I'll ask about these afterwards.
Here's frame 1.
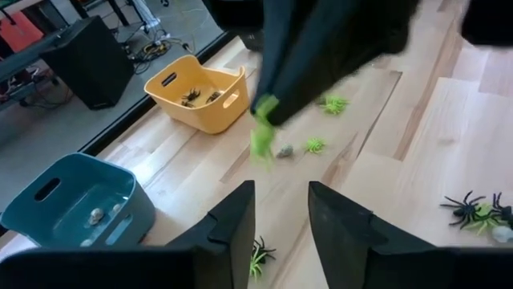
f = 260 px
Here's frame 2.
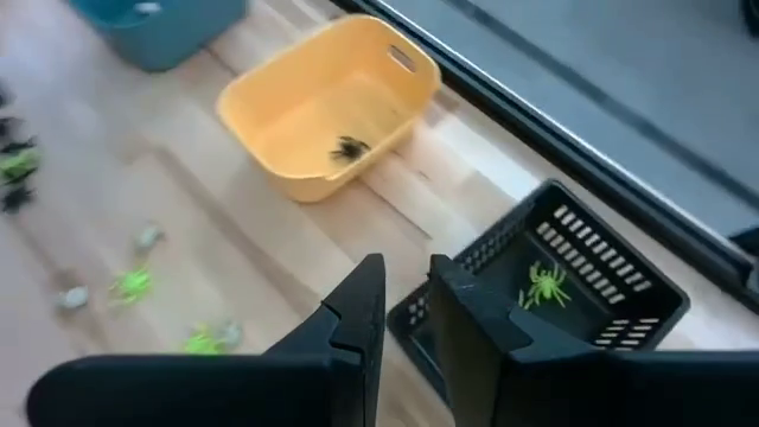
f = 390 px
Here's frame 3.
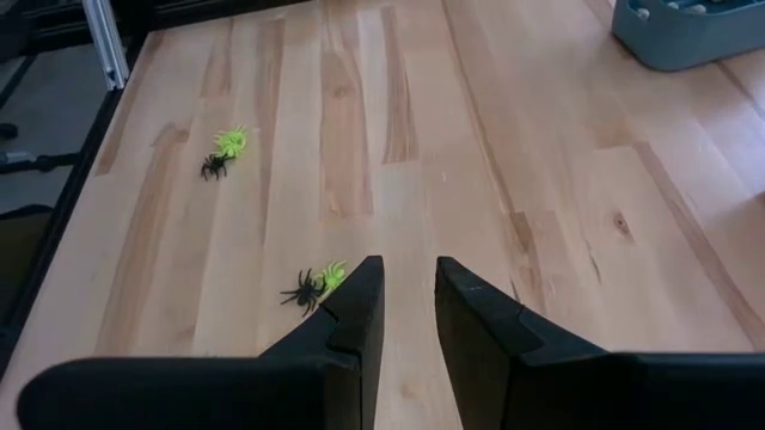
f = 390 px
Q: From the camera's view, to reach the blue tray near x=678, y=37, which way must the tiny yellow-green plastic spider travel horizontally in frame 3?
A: right
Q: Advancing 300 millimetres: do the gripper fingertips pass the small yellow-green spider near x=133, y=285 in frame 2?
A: yep
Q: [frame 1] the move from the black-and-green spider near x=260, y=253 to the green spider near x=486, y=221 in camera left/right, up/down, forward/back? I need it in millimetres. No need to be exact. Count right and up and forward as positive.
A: (186, 37, -30)
